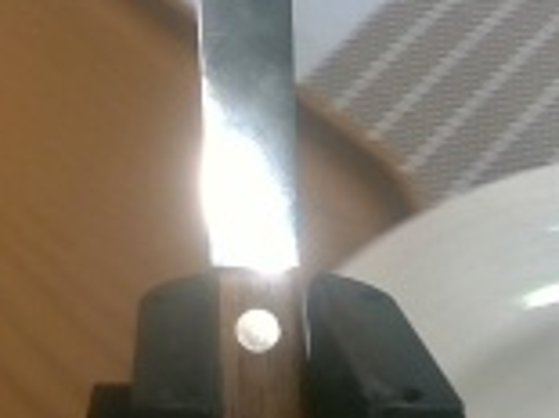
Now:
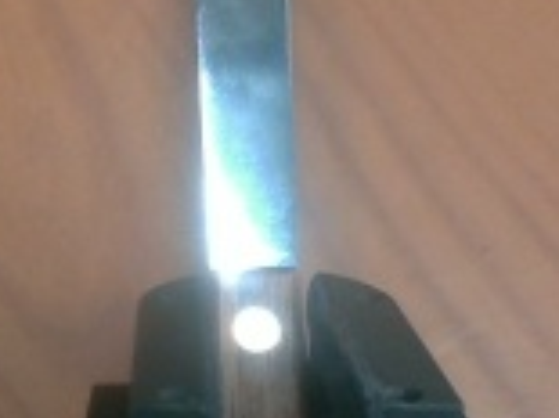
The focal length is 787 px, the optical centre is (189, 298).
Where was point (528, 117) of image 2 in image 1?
[27, 208]
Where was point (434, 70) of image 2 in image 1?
out of view
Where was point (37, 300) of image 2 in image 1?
out of view
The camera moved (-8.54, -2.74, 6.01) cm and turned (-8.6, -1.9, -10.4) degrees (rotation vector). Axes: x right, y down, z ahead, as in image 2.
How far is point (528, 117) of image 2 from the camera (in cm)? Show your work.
Match in image 1: (27, 208)
Lens distortion: small
Corrected for the turn = (27, 208) rotated by (8.6, 1.9, 10.4) degrees = (79, 60)
Shift in x = 79 - 528 = -449 px
Pixels from centre = 79 - 189 = -110 px
Depth = (focal length * move right - pixels from centre * move ahead) / shift = (787 * (-8.54) - (-110) * 6.01) / (-449) = (-6720.98 - (-661.1)) / (-449) = -6059.88 / (-449) = 13.5 cm
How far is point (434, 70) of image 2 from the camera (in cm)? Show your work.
Match in image 1: out of view, so can't triangulate
Estimated depth ~ 13.7 cm
